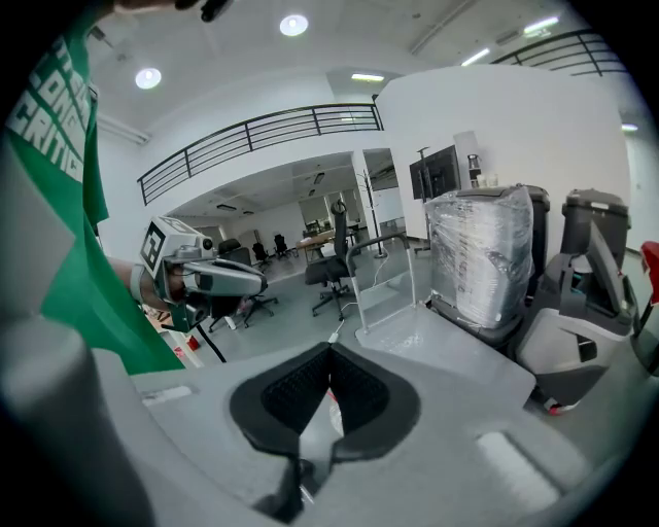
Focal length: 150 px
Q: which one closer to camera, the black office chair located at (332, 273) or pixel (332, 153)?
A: black office chair located at (332, 273)
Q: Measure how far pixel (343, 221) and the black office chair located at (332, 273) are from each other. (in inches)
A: 20.3
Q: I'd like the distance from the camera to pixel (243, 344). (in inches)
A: 63.7
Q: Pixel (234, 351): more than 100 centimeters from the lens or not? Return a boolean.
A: true
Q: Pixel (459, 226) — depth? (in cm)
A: 77.9
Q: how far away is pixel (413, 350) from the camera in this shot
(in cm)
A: 86.6
